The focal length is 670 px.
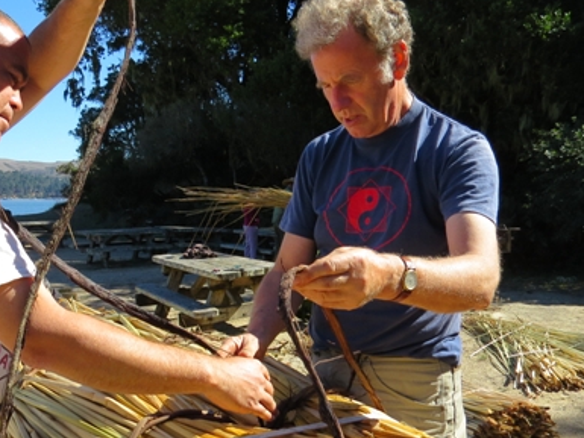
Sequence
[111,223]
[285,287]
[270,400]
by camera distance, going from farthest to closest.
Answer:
1. [111,223]
2. [270,400]
3. [285,287]

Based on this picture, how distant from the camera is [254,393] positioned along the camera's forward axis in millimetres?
1361

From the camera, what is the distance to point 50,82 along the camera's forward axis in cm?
177

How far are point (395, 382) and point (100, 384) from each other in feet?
3.08

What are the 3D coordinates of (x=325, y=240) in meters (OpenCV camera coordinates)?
(0.10, 0.06, 1.98)

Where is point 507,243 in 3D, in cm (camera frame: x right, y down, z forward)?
(173, 20, 556)

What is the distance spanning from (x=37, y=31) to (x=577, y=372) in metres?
5.07

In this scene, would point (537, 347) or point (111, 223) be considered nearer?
point (537, 347)

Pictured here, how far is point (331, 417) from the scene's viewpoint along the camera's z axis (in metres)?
1.12

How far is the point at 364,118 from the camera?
1895mm

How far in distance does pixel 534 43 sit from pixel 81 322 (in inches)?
464

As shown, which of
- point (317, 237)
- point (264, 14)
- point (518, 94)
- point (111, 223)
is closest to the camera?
point (317, 237)

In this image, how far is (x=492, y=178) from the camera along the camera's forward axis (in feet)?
5.73

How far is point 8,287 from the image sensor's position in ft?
3.68

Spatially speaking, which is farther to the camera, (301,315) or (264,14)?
(264,14)

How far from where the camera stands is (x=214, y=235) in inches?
593

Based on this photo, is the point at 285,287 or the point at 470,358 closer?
the point at 285,287

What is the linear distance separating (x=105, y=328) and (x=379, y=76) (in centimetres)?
104

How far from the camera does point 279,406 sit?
150 centimetres

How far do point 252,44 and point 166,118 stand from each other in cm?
339

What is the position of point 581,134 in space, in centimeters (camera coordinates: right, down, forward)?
(446, -129, 1091)

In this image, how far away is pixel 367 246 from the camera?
73.4 inches

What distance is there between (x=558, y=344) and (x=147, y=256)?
10.5 metres
